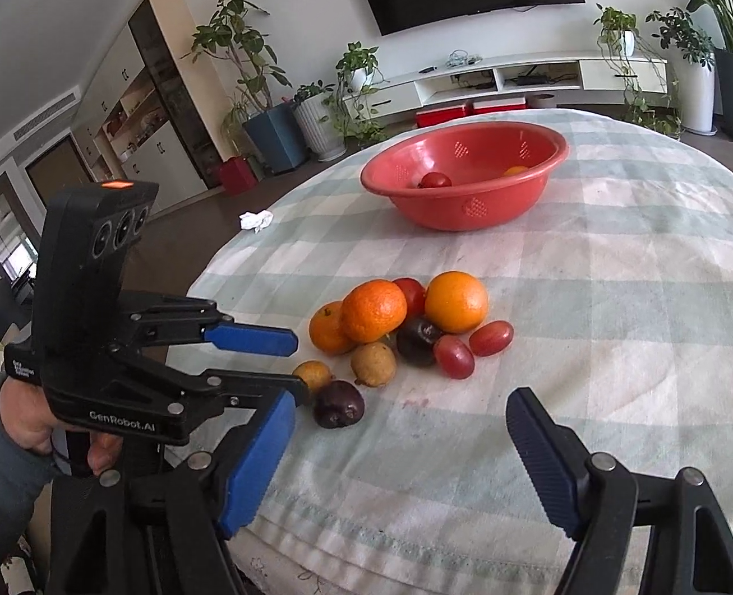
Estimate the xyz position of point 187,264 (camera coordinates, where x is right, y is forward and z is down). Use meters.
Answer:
(-1.217, 2.100, -0.226)

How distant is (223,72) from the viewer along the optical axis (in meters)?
2.511

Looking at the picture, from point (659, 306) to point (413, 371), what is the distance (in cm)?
16.7

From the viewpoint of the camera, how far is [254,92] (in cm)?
223.4

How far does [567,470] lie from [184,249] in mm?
2766

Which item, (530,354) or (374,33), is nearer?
(530,354)

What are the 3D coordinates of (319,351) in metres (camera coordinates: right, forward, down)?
(-0.034, 0.247, 0.039)

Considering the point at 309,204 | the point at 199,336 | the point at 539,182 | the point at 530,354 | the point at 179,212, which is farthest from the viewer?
the point at 179,212

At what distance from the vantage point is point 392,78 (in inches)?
79.65

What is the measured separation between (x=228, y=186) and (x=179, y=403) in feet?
10.132

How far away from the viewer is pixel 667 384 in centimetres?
12.4

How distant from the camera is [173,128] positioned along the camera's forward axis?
9.408 ft

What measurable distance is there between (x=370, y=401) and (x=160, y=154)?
4.237 m

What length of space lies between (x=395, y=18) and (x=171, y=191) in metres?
3.207

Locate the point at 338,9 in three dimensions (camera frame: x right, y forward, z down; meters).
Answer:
(-0.259, 1.807, -2.046)

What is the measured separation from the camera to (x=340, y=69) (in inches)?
83.21

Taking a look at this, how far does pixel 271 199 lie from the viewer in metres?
2.312

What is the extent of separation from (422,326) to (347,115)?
230.3 cm

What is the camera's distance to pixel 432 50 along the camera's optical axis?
6.065 feet

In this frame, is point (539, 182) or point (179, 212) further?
point (179, 212)

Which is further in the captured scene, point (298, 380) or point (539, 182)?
point (539, 182)

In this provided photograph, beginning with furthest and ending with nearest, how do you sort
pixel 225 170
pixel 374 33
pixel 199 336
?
pixel 225 170
pixel 374 33
pixel 199 336

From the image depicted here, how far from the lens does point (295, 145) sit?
8.279 ft
